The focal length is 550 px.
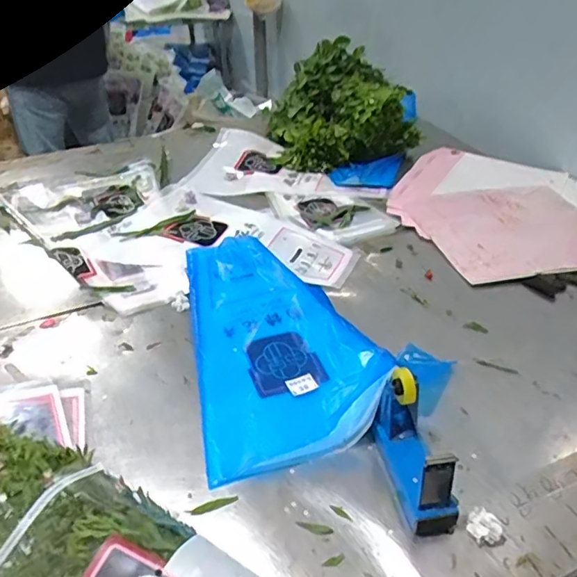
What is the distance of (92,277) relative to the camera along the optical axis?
3.849 feet

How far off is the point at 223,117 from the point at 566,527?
8.096 ft

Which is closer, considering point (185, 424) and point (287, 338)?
point (185, 424)

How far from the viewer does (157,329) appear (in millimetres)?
1036

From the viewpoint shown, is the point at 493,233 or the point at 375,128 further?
the point at 375,128

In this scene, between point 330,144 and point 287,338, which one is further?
point 330,144

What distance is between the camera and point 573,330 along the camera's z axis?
40.05 inches

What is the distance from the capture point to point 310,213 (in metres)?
1.359

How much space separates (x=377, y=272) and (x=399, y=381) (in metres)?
0.427

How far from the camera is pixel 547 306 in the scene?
1.065 m

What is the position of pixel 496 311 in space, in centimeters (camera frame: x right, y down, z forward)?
(39.0, 4.4, 102.3)

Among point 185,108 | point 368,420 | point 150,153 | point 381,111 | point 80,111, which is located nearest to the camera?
point 368,420

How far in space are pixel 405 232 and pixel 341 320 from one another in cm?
39.6

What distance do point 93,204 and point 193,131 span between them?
486 mm

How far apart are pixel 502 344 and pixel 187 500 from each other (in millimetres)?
604

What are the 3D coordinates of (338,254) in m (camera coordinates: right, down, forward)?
(0.110, -0.075, 1.208)

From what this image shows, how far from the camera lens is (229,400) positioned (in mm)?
877

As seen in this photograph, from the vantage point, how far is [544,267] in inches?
47.61

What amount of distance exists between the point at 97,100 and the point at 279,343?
1.938 meters

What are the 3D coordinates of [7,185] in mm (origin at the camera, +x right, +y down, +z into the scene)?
(-763, -278, 1484)

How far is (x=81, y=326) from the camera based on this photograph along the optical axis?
104.9cm

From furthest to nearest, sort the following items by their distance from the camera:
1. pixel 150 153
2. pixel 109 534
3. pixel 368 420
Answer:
1. pixel 150 153
2. pixel 368 420
3. pixel 109 534

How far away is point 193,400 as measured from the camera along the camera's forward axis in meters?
0.884
